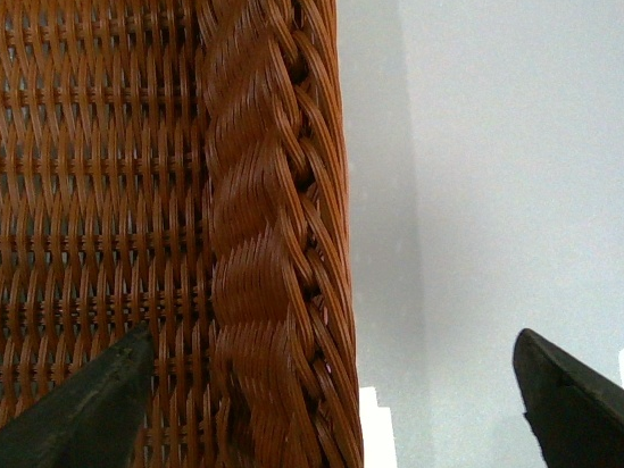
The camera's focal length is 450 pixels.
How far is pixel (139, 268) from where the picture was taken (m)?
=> 0.149 m.
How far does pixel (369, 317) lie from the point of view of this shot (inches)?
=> 6.6 in.
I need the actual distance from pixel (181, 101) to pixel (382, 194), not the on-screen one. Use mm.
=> 81 mm.
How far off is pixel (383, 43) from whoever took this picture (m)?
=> 0.178 m.
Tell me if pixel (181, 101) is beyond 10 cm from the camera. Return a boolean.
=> True
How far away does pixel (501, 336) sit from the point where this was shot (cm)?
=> 17.4 cm.
